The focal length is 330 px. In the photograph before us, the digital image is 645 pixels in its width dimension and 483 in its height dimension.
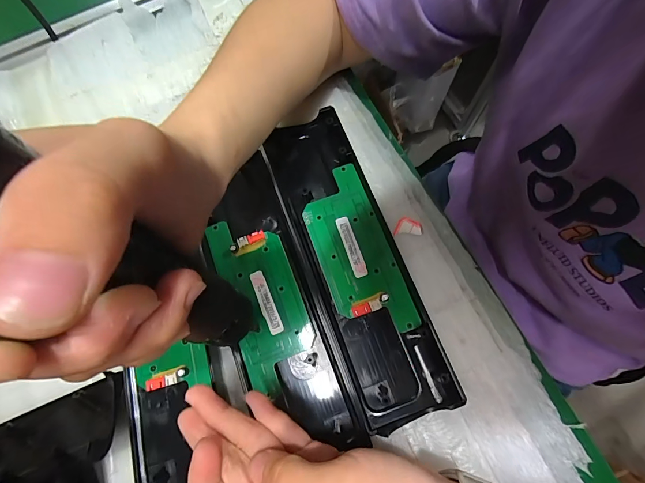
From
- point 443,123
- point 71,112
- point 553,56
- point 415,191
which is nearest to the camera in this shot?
point 553,56

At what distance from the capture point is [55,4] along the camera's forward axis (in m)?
0.912

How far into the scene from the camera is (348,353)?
0.797 ft

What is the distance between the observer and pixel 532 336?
35.0 centimetres

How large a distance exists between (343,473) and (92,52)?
416mm

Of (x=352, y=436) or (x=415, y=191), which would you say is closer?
(x=352, y=436)

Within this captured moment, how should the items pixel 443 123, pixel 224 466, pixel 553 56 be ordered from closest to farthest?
pixel 224 466, pixel 553 56, pixel 443 123

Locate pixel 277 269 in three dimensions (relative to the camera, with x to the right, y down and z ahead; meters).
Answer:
(-0.035, 0.022, 0.256)

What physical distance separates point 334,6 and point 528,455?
338mm

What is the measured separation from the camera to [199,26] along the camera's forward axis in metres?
0.336

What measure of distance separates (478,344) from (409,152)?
1.022 m

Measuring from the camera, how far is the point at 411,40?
0.813ft

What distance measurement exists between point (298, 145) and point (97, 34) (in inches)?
9.49

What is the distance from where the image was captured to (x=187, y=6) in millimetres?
344

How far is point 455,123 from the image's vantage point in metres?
1.127

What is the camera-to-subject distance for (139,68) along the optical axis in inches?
12.85

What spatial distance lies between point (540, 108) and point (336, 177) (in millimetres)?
148

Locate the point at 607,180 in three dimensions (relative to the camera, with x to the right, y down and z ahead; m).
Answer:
(0.180, -0.038, 0.208)

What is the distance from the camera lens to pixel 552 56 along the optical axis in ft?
0.658

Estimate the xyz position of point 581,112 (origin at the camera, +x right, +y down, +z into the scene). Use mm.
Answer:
(156, -77, 198)

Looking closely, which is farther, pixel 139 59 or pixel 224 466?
pixel 139 59

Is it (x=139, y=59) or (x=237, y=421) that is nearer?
(x=237, y=421)

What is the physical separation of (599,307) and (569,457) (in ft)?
0.346
